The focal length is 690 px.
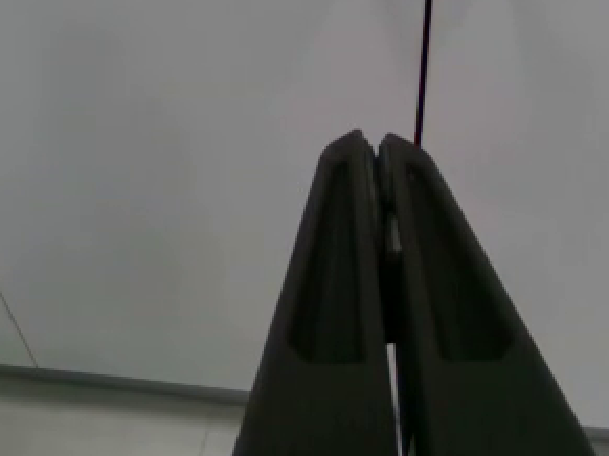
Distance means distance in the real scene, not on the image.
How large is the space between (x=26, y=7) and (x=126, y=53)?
0.222 feet

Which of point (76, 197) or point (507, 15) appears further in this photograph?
point (76, 197)

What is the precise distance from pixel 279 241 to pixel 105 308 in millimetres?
203

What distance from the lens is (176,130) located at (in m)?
0.472

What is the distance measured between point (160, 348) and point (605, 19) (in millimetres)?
480

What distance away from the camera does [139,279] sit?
59.6 cm

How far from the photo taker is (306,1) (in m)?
0.387

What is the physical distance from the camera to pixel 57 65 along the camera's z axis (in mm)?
455

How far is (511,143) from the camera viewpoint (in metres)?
0.429

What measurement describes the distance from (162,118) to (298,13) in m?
0.129

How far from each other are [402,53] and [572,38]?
0.096 meters

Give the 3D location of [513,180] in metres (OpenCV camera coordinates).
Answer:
(0.139, -0.031, 0.450)

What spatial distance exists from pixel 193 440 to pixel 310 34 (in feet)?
1.722

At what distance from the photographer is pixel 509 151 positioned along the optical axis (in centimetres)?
43.4

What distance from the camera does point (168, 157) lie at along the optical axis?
493 mm

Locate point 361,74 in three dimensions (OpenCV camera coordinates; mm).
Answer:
(35, -94, 413)

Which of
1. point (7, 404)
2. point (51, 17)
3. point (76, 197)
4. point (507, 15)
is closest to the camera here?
point (507, 15)

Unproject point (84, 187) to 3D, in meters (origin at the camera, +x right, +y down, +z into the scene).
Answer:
(-0.167, -0.032, 0.531)

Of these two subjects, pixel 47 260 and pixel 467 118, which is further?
pixel 47 260

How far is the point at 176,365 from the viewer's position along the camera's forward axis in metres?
0.675

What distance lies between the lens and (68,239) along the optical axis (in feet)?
1.894

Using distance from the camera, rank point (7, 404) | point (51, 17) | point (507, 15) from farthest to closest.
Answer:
point (7, 404)
point (51, 17)
point (507, 15)

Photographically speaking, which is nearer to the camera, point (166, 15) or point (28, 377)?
point (166, 15)
